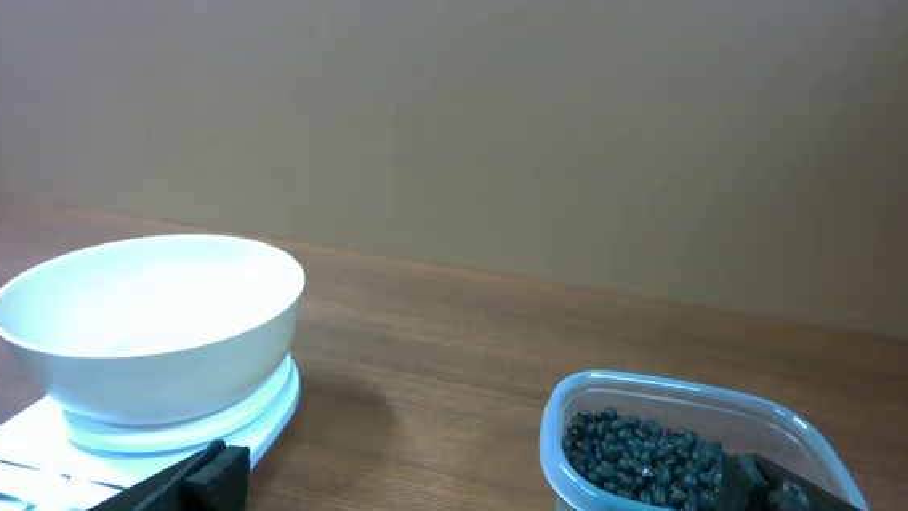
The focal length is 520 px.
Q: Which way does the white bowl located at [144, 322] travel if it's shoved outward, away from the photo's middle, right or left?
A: left
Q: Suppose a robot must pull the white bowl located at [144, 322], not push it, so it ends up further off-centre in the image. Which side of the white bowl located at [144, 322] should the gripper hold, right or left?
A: left
